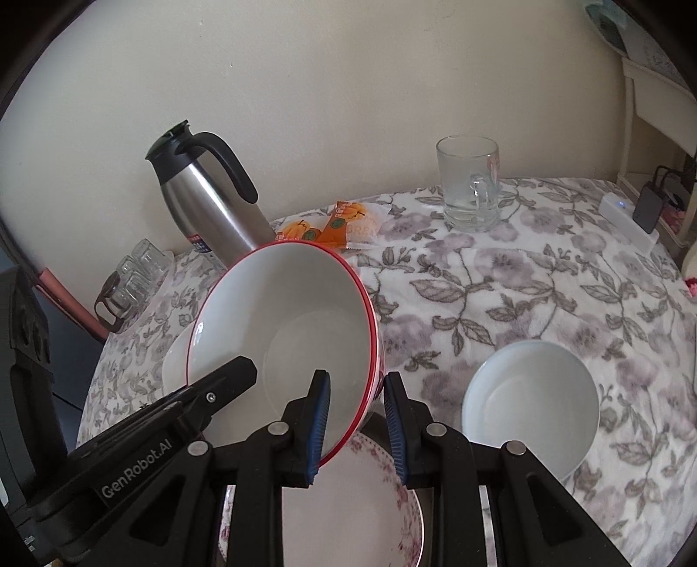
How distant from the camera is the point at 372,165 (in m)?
0.435

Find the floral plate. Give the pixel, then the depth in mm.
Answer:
(348, 514), 167 mm

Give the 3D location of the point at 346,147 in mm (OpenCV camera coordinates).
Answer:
(-13, -280, 408)

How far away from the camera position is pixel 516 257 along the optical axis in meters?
0.275

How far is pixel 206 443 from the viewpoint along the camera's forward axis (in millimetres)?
67

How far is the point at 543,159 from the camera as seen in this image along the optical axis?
35.6cm

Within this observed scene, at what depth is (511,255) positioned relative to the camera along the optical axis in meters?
0.279

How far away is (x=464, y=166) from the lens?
257 millimetres

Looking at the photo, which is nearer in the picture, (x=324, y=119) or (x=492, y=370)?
(x=492, y=370)

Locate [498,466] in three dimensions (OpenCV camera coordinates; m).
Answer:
(0.044, 0.049, 0.063)

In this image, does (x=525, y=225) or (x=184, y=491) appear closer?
(x=184, y=491)

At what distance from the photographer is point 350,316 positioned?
16.2 centimetres

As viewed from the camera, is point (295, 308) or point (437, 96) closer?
point (295, 308)

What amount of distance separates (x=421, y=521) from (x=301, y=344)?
14.4 cm

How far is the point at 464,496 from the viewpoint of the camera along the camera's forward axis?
0.162ft

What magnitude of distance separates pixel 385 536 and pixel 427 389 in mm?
140

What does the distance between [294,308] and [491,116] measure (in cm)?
44.8

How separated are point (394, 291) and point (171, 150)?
1.177 ft
